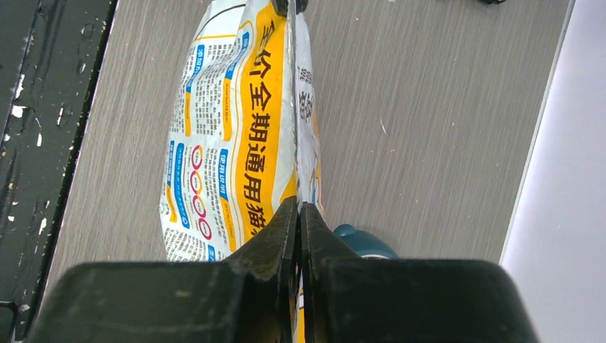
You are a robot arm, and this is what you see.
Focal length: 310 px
Depth reading at the surface at [271, 156]? roughly 16.4 cm
How far off is the surface at [454, 95] from whoever took this picture? roughly 51.2 cm
Let me know the depth of the surface at [56, 71]. roughly 32.7 cm
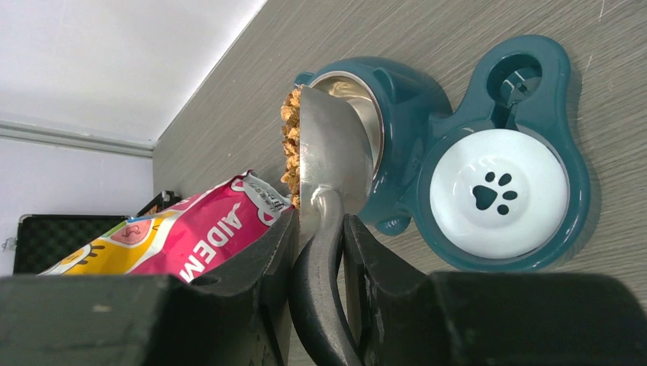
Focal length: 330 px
Depth reading at the surface at [411, 205]? roughly 26.0 cm
How far off is the surface at [58, 32] from whoever took this picture? roughly 54.0 cm
Let me know the depth of the surface at [136, 219]. roughly 35.5 cm
